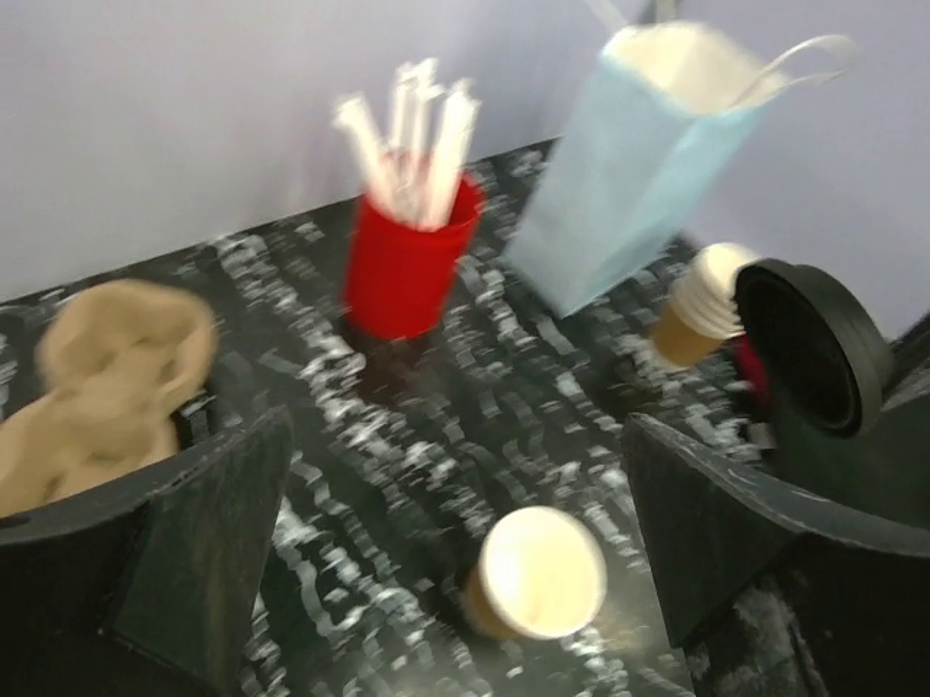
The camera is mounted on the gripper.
[INFO] width across the black lid: 0.08 metres
[INFO] range the takeout coffee cup seen at (538,581) to the black lid seen at (815,337): 0.24 metres
[INFO] which nearer the black lid vs the takeout coffee cup seen at (538,581): the black lid
